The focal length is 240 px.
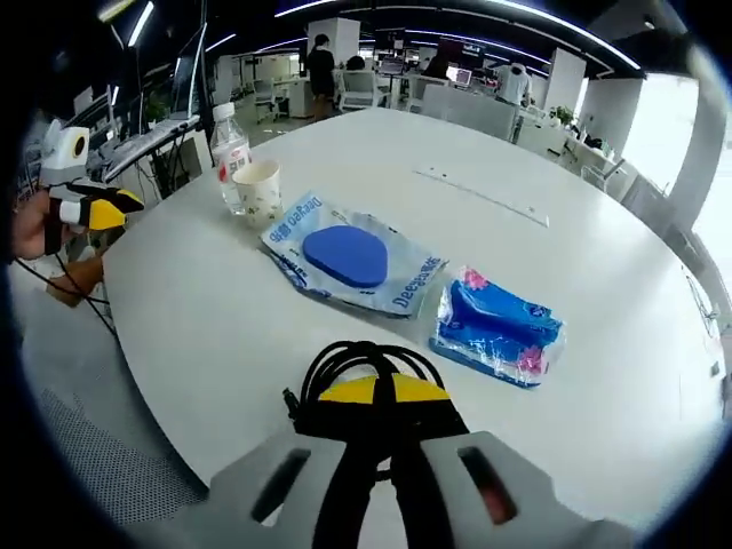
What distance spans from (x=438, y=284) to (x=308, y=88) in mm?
4012

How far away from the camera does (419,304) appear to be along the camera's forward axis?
21.4 centimetres

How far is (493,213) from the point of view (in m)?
0.378

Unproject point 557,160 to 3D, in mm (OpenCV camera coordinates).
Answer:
(2931, -1739, 2812)

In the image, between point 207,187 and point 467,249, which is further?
point 207,187

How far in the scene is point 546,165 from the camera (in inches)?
26.14

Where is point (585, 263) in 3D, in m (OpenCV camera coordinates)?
(0.373, -0.007, 0.313)

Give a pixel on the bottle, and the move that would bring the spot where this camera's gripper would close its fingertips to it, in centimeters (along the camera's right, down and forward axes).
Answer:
(229, 153), offset (-21.1, -21.0, 12.7)

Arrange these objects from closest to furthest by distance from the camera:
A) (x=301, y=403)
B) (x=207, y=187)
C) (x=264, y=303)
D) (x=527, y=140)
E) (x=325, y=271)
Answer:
(x=301, y=403) < (x=264, y=303) < (x=325, y=271) < (x=207, y=187) < (x=527, y=140)

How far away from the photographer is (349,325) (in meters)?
0.225

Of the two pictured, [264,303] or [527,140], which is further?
[527,140]

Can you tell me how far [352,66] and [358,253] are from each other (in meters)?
2.884

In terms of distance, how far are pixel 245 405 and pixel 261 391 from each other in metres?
0.021

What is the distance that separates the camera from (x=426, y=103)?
36.70 inches

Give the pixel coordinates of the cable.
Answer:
(360, 357)

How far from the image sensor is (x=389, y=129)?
0.675m

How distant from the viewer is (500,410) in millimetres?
169

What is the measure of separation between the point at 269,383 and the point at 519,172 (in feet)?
2.358

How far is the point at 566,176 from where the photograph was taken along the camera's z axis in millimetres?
632
